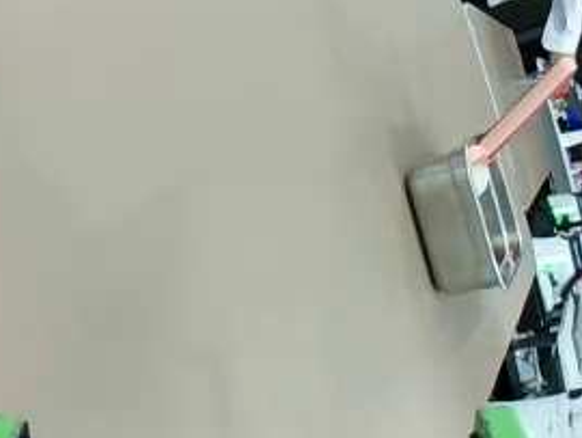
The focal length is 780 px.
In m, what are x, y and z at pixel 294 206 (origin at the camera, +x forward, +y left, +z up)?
(0.422, -0.002, 0.007)

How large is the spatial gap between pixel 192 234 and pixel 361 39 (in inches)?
13.73

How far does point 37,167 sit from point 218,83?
148mm

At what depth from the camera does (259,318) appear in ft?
1.173

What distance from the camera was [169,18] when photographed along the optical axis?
1.151 ft

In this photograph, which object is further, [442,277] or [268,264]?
[442,277]

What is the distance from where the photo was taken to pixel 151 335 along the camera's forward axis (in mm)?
281

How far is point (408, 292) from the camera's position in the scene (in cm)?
56.6

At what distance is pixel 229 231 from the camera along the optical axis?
35.3cm

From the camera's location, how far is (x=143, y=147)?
305 mm

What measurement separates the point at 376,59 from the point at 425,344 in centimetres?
23.8

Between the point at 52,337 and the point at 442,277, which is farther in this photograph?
the point at 442,277

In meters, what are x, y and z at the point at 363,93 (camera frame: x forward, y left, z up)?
(0.586, -0.055, 0.094)

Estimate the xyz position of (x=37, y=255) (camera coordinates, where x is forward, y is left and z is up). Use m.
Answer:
(0.238, 0.080, -0.012)

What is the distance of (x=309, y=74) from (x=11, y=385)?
12.96 inches

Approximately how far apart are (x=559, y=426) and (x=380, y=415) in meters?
0.711

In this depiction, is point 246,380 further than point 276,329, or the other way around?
point 276,329

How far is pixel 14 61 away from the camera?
248 mm

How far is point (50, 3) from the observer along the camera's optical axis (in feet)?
0.895

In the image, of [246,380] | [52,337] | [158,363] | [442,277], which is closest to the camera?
[52,337]

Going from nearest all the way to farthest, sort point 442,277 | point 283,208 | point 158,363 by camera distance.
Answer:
point 158,363
point 283,208
point 442,277

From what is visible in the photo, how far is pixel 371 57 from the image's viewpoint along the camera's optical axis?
0.637 meters

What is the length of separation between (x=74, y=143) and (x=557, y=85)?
502 mm
